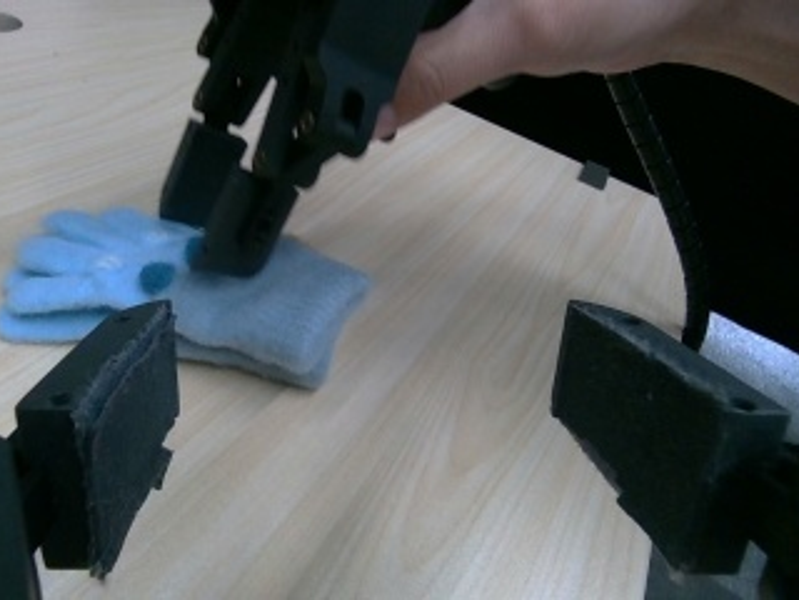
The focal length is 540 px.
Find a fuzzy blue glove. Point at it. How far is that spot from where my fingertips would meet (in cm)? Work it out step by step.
Where the fingertips would meet: pixel (366, 336), depth ~ 11.4 cm
Fuzzy blue glove: pixel (103, 263), depth ~ 20.6 cm
Forward = object depth - fingertip depth = 20.6 - 11.4 = 9.2 cm
Right of the fingertips ~ -9.2 cm
Down from the fingertips ~ -2.1 cm
Straight-line distance = sqrt(forward**2 + right**2 + down**2) = sqrt(9.2**2 + (-9.2)**2 + (-2.1)**2) = 13.2 cm
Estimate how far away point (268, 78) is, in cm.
20.2
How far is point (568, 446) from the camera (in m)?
0.215
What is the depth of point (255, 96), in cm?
20.6
